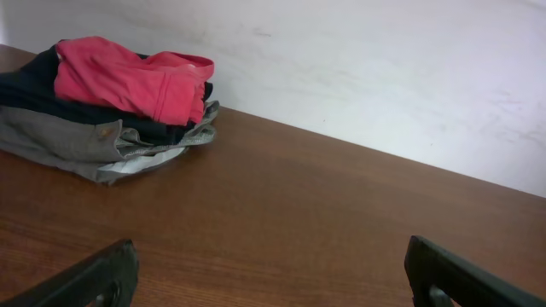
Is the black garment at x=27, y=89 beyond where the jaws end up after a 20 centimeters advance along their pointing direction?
yes

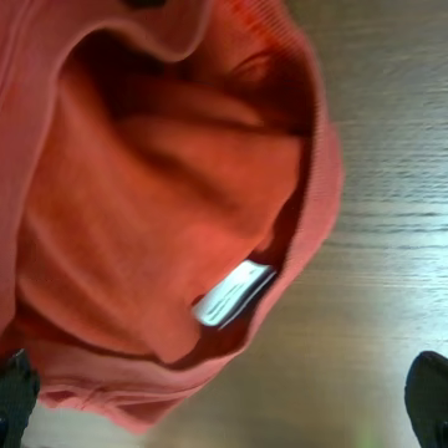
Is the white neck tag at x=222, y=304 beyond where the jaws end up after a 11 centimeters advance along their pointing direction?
no

